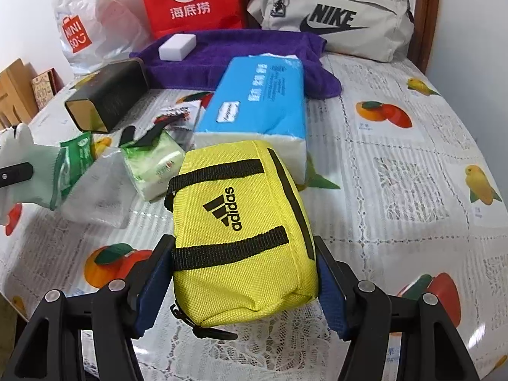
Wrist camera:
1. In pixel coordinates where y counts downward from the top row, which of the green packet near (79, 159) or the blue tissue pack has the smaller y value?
the blue tissue pack
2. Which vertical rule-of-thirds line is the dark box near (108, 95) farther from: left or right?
right
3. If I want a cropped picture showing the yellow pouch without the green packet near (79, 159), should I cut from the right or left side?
left
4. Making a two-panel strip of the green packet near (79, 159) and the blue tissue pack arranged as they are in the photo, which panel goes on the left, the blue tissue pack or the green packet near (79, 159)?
the green packet
